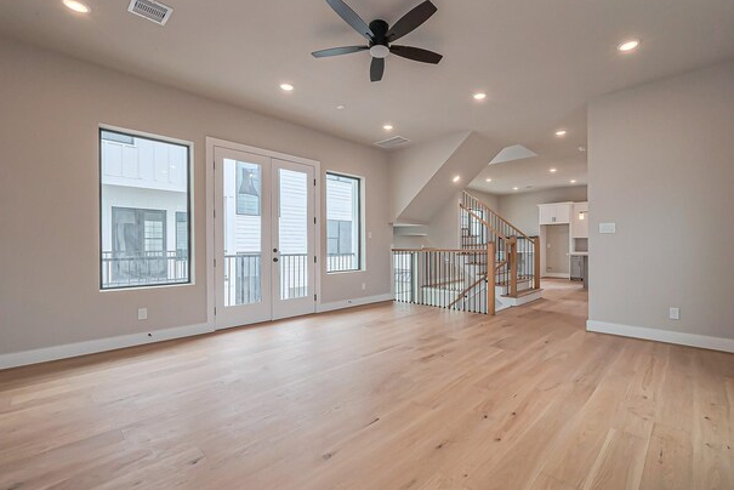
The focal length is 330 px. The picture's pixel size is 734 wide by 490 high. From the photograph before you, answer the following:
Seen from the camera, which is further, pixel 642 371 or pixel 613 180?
pixel 613 180

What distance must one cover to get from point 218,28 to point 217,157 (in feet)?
6.09

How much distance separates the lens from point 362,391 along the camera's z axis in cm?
259

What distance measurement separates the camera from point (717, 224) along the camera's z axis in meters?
3.47

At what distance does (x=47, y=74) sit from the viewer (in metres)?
3.28

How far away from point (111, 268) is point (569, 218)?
11393 mm

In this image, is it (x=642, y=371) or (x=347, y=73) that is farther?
(x=347, y=73)

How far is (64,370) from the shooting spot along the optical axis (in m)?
3.07

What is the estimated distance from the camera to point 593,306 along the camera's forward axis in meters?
4.26

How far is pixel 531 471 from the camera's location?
166 cm

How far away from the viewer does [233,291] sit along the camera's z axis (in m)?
4.62

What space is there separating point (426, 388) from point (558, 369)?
4.39 ft

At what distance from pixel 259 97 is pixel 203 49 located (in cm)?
111

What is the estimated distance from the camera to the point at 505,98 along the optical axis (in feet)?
14.1

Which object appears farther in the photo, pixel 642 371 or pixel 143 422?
pixel 642 371

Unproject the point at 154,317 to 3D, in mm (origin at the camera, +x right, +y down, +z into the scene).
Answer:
(-2490, 848, 3930)

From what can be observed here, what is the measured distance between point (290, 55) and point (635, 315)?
16.2 feet

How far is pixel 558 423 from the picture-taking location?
2087 mm

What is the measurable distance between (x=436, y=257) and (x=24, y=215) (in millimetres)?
5745

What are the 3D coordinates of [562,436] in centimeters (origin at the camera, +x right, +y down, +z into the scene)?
(116, 113, 195)

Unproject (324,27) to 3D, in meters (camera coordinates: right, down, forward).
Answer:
(-0.37, -1.91, 2.89)

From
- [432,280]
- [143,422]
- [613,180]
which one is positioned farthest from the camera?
[432,280]

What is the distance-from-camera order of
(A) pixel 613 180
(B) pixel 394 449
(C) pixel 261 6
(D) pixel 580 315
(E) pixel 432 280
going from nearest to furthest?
(B) pixel 394 449 < (C) pixel 261 6 < (A) pixel 613 180 < (D) pixel 580 315 < (E) pixel 432 280
